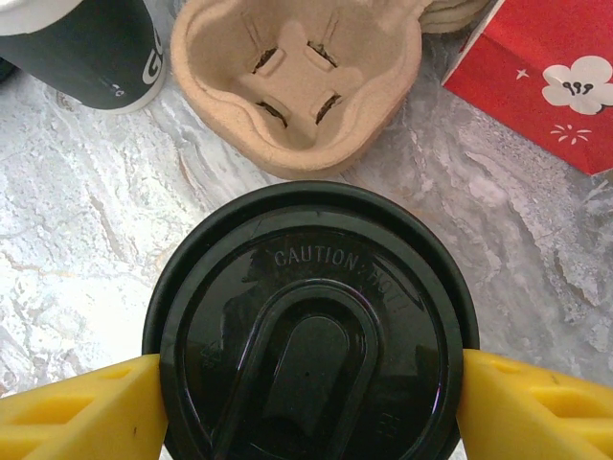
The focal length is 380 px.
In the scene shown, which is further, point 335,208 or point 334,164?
point 334,164

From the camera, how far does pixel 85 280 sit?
0.728 ft

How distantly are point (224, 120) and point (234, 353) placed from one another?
0.114 meters

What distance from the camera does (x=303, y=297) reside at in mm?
87

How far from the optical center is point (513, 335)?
0.220 m

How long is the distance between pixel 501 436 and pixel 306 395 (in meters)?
0.040

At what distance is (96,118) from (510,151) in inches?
10.35

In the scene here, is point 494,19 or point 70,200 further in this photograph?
point 70,200

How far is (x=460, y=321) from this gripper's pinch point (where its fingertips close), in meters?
0.040

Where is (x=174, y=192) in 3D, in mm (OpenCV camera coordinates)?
(-82, -24, 229)

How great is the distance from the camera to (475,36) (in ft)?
0.628

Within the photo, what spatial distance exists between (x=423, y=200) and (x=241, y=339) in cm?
17.3

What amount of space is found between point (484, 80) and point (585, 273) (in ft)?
0.434

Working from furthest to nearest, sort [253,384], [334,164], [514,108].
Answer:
[514,108] > [334,164] > [253,384]

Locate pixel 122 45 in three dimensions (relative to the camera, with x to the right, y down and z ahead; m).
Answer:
(-0.090, -0.090, 0.180)

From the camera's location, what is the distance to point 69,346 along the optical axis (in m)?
0.217

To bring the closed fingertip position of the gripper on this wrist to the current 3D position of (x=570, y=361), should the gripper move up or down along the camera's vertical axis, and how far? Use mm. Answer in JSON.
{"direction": "down", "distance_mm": 42}

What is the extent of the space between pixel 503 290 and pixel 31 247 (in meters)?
0.286

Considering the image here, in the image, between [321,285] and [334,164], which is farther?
[334,164]

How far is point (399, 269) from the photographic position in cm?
8.8

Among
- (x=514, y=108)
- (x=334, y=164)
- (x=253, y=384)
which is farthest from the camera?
(x=514, y=108)

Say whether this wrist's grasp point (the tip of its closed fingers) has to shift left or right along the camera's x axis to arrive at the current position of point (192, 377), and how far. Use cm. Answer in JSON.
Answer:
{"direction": "left", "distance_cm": 2.8}

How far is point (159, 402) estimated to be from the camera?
0.284 feet

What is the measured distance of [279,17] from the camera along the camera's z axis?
0.673ft

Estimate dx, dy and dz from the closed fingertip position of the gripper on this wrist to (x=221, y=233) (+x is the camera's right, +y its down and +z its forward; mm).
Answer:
(-24, -35, 6)

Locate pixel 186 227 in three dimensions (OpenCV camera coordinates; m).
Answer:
(-0.074, -0.002, 0.227)

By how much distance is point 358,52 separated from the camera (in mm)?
202
